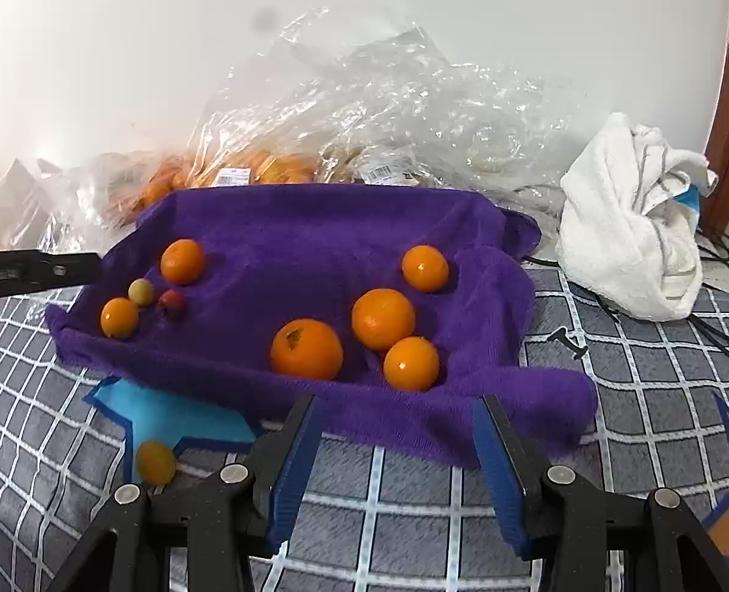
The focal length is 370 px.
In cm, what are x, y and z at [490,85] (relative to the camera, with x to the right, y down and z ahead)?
(12.0, -21.1, 31.4)

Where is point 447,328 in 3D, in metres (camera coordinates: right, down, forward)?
(0.054, 0.021, 0.239)

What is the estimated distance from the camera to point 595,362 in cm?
20.8

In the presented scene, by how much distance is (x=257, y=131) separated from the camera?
0.407 meters

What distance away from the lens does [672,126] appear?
1.108 ft

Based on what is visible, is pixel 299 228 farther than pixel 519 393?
Yes

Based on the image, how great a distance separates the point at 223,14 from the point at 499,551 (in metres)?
0.579

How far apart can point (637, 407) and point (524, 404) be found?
0.098 meters

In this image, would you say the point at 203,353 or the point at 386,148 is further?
the point at 386,148

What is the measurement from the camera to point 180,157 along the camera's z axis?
1.488 ft

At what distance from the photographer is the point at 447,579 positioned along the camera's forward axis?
0.445ft

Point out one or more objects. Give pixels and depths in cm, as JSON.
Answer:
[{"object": "smaller orange", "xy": [119, 317], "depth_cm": 25.0}, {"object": "blanket", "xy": [421, 538], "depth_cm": 15.3}, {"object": "purple towel", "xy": [318, 235], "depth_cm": 33.2}, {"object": "yellow-green fruit", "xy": [140, 291], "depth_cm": 27.7}, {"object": "white cloth", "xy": [633, 235], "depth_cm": 20.8}, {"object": "small red fruit", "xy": [171, 303], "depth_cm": 26.3}]

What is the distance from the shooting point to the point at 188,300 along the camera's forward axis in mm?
287

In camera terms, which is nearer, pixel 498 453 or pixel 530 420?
pixel 498 453

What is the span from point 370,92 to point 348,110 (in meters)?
0.032

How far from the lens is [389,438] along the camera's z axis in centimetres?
18.7

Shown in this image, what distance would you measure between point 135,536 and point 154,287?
0.969 feet

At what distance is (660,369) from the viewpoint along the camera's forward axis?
198 millimetres
